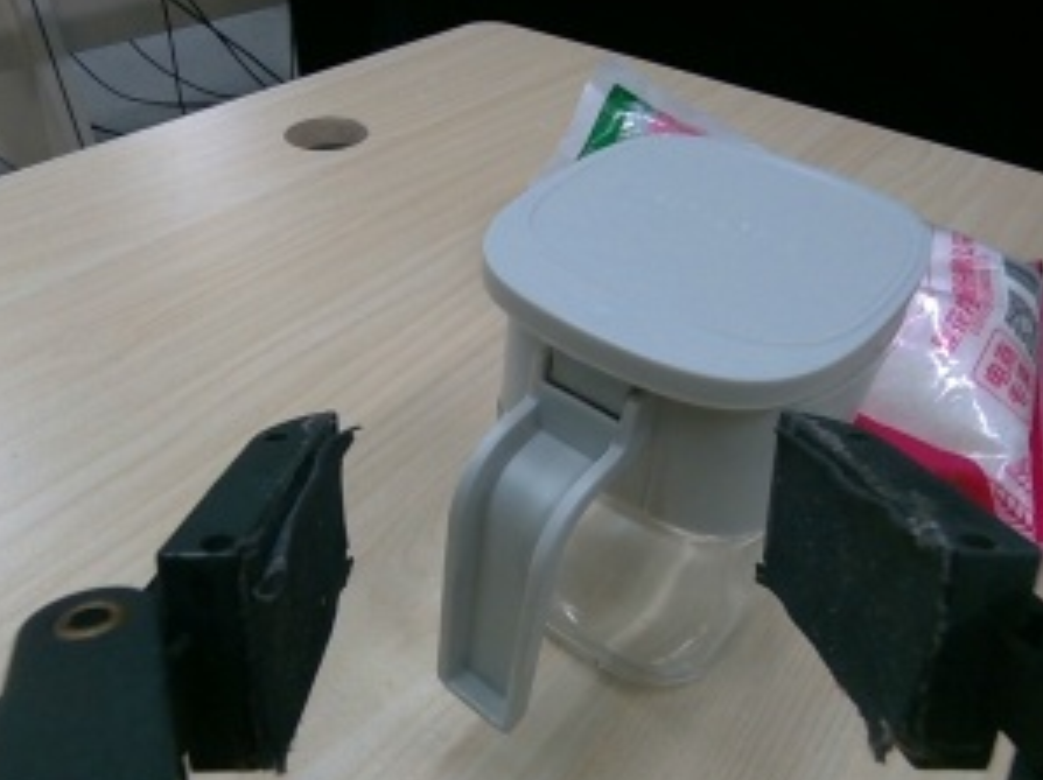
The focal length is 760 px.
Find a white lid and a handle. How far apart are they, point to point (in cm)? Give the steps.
White lid: pixel (701, 260), depth ≈ 14.1 cm
Handle: pixel (554, 449), depth ≈ 13.8 cm
Gap in the image plane ≈ 4.5 cm
Depth gap = 14.1 - 13.8 = 0.3 cm
Distance = √(gap in the image plane² + depth gap²) = √(4.5² + 0.3²) = 4.5 cm
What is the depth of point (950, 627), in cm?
7.0
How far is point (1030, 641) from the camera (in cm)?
6.8
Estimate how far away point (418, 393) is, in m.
0.28
